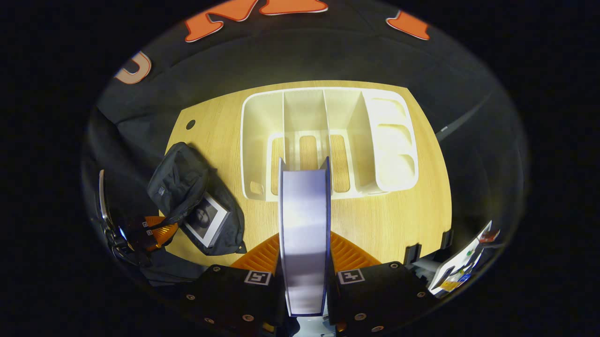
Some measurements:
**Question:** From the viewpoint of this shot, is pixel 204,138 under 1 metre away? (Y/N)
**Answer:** Y

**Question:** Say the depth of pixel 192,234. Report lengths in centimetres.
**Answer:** 34.1 centimetres

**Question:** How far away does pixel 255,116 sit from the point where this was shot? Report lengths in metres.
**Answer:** 0.309 metres

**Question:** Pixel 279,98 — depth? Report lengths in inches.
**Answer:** 10.6 inches

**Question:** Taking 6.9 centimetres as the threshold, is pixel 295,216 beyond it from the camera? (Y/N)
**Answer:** Y

